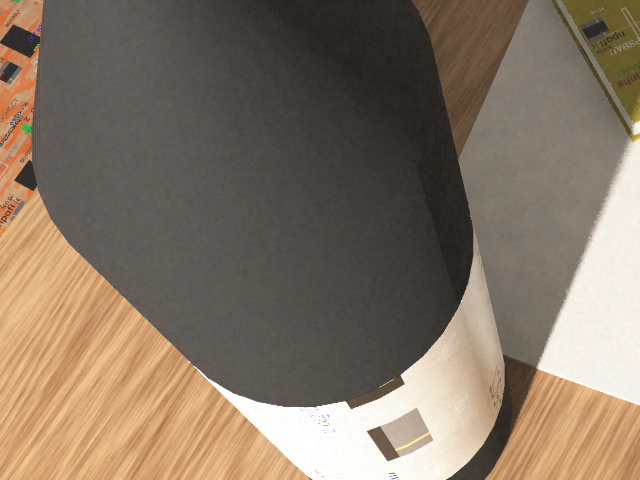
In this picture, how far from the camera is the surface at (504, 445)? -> 0.427 m
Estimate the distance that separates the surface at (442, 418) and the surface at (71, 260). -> 0.231 m
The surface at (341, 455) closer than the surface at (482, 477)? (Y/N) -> Y
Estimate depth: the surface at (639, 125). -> 0.462 m
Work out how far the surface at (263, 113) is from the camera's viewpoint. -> 0.197 m
